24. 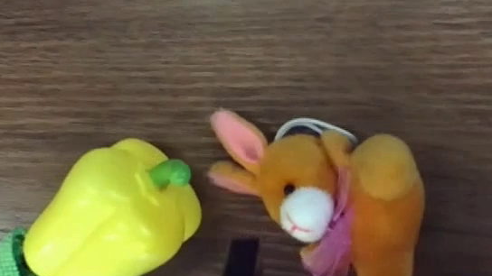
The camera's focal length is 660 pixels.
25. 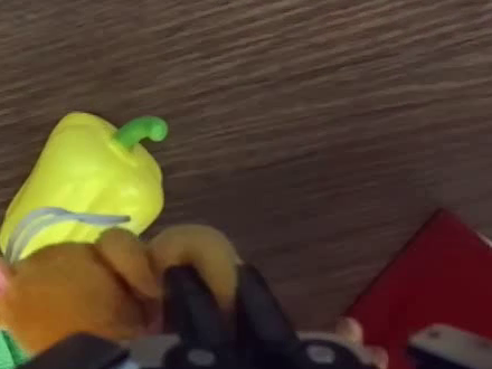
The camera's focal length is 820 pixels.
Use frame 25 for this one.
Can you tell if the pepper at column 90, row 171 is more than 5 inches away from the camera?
yes
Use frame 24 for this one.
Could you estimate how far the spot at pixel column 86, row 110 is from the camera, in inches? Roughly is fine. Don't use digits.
eleven inches
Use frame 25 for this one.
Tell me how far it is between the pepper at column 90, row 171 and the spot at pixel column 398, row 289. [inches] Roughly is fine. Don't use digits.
five inches
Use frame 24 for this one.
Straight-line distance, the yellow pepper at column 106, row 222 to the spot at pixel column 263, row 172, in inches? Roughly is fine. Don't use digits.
two inches
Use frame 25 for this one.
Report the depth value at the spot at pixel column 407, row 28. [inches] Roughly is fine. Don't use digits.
twelve inches
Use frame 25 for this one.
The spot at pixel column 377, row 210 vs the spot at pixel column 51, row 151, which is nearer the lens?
the spot at pixel column 51, row 151
